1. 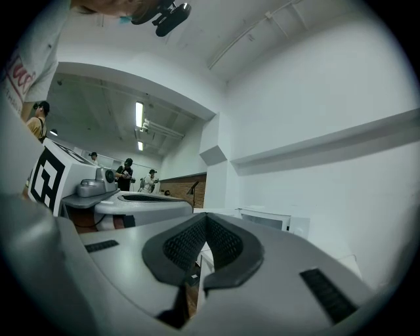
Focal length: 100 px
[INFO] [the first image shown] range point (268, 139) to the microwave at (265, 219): 63.3 centimeters
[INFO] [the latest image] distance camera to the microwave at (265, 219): 49.9 centimeters
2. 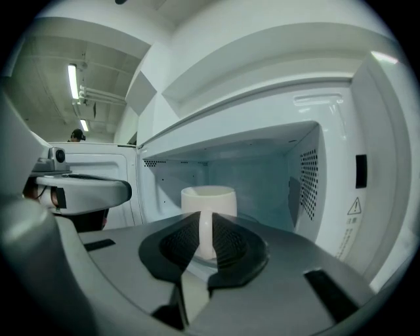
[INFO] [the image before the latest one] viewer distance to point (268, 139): 75.8 centimeters
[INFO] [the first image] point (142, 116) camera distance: 223.9 centimeters
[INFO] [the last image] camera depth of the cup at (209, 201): 11.1 centimeters
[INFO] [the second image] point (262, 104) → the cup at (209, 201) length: 10.9 centimeters
